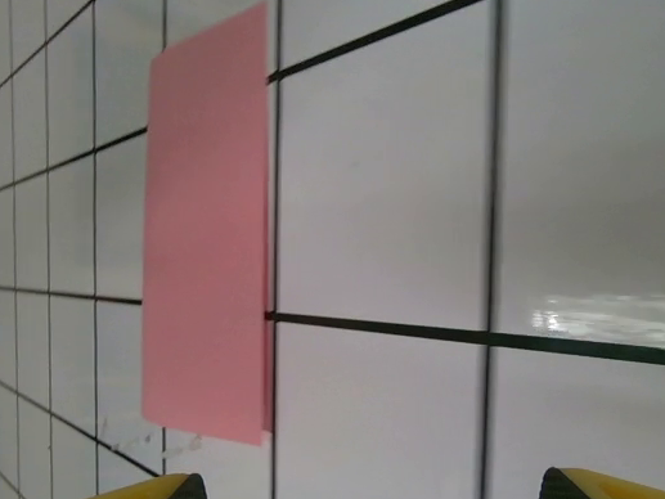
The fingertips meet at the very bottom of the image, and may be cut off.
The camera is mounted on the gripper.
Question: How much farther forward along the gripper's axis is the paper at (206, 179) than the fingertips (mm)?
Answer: Approximately 183mm.

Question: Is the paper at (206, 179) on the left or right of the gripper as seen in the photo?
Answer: Left.

